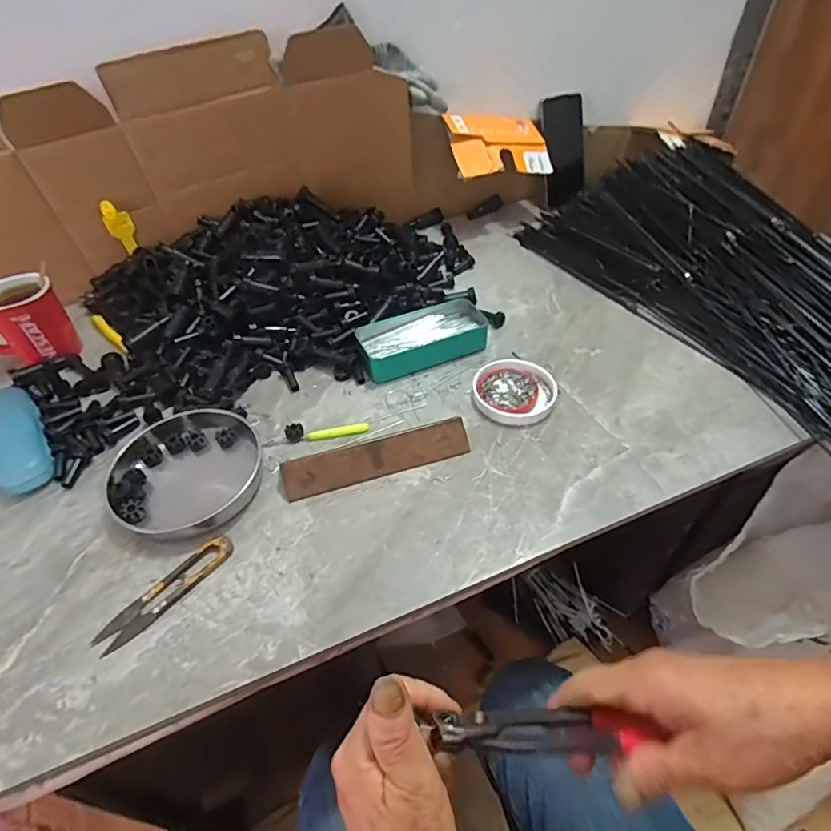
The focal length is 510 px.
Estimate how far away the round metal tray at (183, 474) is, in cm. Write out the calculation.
Endpoints: (107, 474), (260, 474)
Real size ≈ 14.7 cm
Apparent size = 260 − 107 = 153 px
Distance from the camera = focal length × real size / apparent size = 510 × 14.7 / 153 = 49.0 cm
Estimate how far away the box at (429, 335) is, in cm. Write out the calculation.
Endpoints: (364, 358), (487, 319)
Real size ≈ 15.6 cm
Apparent size = √((487 − 364)² + (358 − 319)²) = 129 px
Distance from the camera = focal length × real size / apparent size = 510 × 15.6 / 129 = 61.7 cm
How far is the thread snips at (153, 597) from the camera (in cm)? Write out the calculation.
Endpoints: (92, 647), (227, 537)
Real size ≈ 14.0 cm
Apparent size = √((227 − 92)² + (647 − 537)²) = 174 px
Distance from the camera = focal length × real size / apparent size = 510 × 14.0 / 174 = 41.0 cm
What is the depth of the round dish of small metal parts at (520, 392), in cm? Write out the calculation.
Endpoints: (471, 392), (559, 392)
Real size ≈ 9.5 cm
Apparent size = 559 − 471 = 88 px
Distance from the camera = focal length × real size / apparent size = 510 × 9.5 / 88 = 55.1 cm
